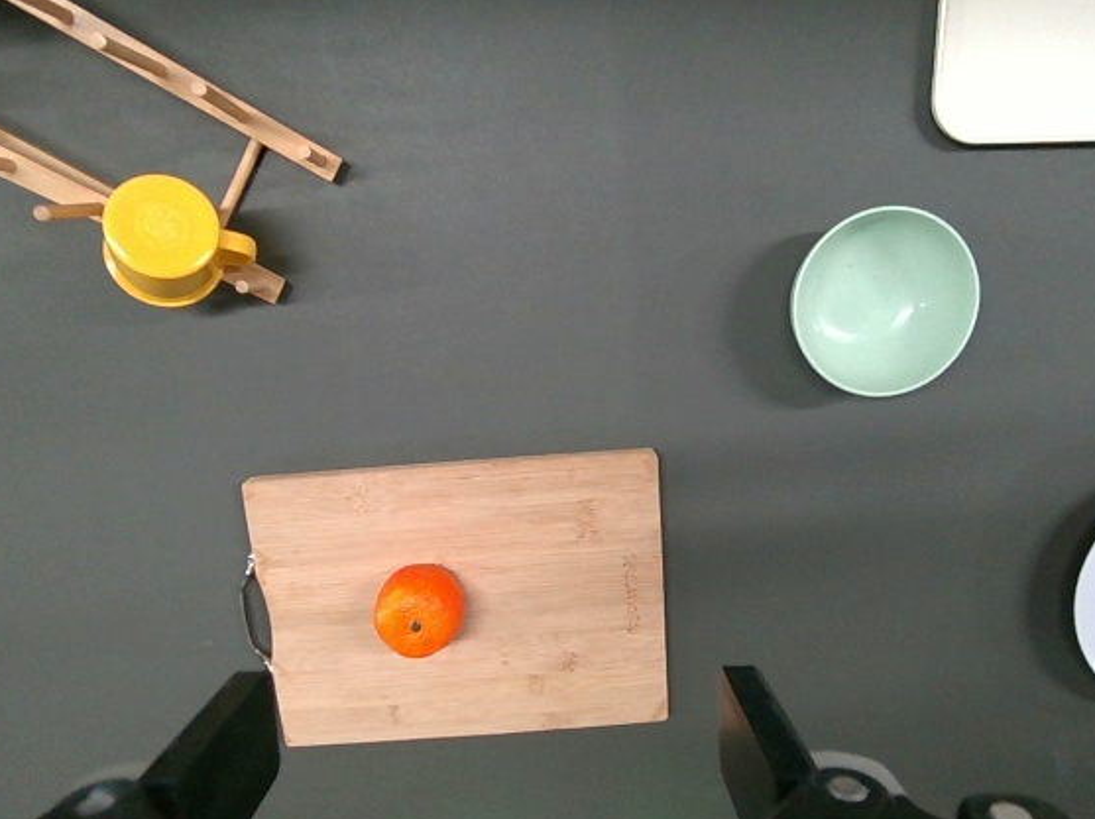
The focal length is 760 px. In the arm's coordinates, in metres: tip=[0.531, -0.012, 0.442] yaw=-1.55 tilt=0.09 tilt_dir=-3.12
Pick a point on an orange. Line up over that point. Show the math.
Orange: pixel (417, 619)
Where the gripper would land: (535, 406)
Offset right in the image ≈ -0.091 m
Offset up in the image ≈ -0.149 m
Image right, in the arm's axes = (cos(yaw), sin(yaw)) = (cos(-1.55), sin(-1.55)) = (0.021, -1.000)
Image up, in the arm's axes = (-sin(yaw), cos(yaw)) = (1.000, 0.021)
Move = offset right × image right + offset up × image up = -0.091 × (0.021, -1.000) + (-0.149) × (1.000, 0.021) = (-0.151, 0.088) m
Target = tip + move = (0.531, -0.012) + (-0.151, 0.088) = (0.380, 0.076) m
Distance to move = √((-0.151)² + 0.088²) = 0.175 m
Lined up to begin with (within 0.02 m)? 0.175 ≥ 0.02, so no
